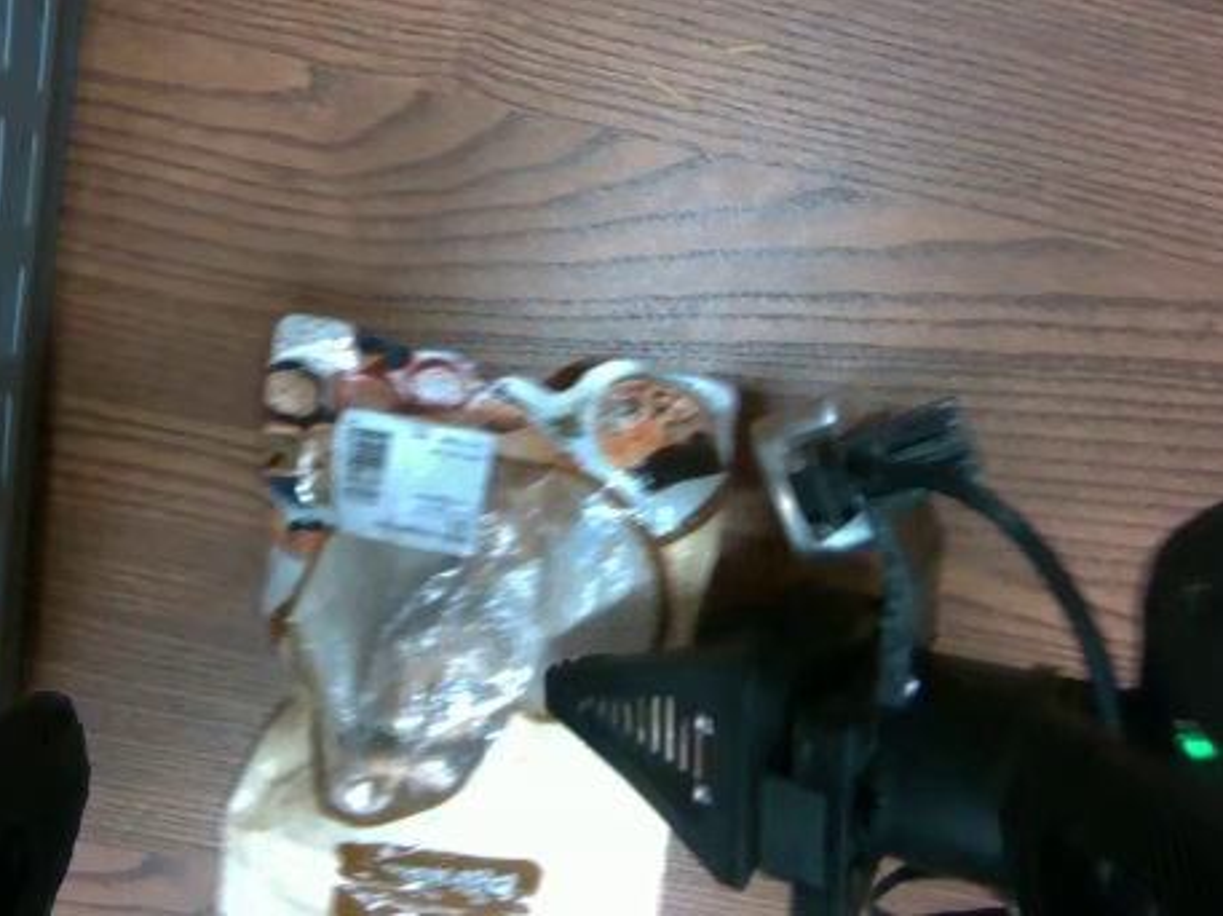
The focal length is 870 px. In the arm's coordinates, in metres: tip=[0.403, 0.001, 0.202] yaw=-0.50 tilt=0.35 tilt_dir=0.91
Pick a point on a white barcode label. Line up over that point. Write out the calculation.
White barcode label: pixel (410, 464)
Where the gripper would land: (493, 479)
Gap right in the image ~ -0.027 m
Gap up in the image ~ 0.005 m
Image right, in the arm's axes = (cos(yaw), sin(yaw)) = (cos(-0.50), sin(-0.50)) = (0.878, -0.479)
Image up, in the arm's axes = (-sin(yaw), cos(yaw)) = (0.479, 0.878)
Move = gap right * image right + gap up * image up = -0.027 * (0.878, -0.479) + 0.005 * (0.479, 0.878) = (-0.021, 0.017) m
Target = tip + move = (0.403, 0.001) + (-0.021, 0.017) = (0.382, 0.018) m
Length of the move = sqrt((-0.021)**2 + 0.017**2) = 0.027 m
Lined up to begin with (within 0.02 m)? 0.027 >= 0.02, so no
